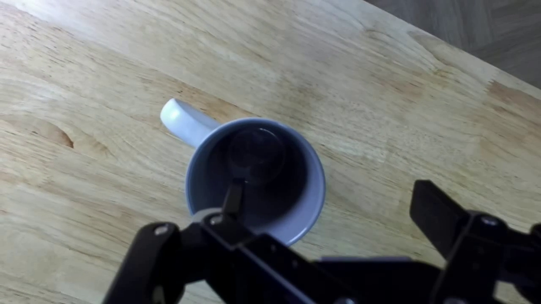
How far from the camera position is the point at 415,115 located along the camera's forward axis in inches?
12.27

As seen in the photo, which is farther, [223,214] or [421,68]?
[421,68]

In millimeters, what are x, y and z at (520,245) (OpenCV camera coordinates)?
(88, 33, 110)

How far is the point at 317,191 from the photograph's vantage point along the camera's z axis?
7.66 inches

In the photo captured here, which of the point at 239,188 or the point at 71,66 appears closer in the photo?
the point at 239,188

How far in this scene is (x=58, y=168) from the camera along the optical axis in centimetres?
30.6

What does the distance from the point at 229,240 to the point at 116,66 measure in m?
0.256

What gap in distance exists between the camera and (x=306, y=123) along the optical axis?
1.012ft

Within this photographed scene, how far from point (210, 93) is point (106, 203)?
0.503 feet

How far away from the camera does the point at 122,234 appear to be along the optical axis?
12.62 inches

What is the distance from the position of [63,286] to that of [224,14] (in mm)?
325

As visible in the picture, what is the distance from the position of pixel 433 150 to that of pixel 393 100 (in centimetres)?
6.9

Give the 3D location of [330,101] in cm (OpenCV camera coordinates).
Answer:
(5.8, -5.1, 30.6)

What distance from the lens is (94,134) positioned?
0.989 feet

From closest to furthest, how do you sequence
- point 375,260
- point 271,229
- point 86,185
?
point 375,260, point 271,229, point 86,185

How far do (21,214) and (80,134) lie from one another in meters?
0.104

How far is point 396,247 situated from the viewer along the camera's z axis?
336 millimetres

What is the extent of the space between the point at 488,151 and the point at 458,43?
32.59 inches

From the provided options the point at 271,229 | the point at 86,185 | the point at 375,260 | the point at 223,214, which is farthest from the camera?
the point at 86,185

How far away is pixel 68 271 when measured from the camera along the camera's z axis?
1.066 feet

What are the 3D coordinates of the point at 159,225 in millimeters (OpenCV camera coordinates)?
(-39, 25, 107)

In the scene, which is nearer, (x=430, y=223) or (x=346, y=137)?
(x=430, y=223)

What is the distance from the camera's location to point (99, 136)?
11.90 inches
